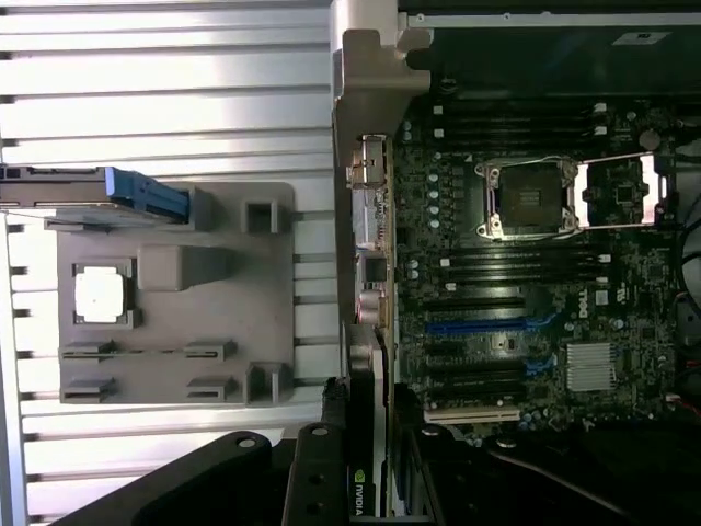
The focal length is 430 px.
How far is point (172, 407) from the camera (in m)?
0.413
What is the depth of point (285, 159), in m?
0.409
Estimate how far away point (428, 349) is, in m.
0.401
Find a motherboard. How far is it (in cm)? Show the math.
Position in the image: (533, 207)
Edges: (534, 102), (534, 429)
Size in pixels = 429 - 102 = 327 px
Real size ≈ 30.2 cm
Depth = focal length × real size / size in pixels = 430 × 30.2 / 327 = 39.7 cm
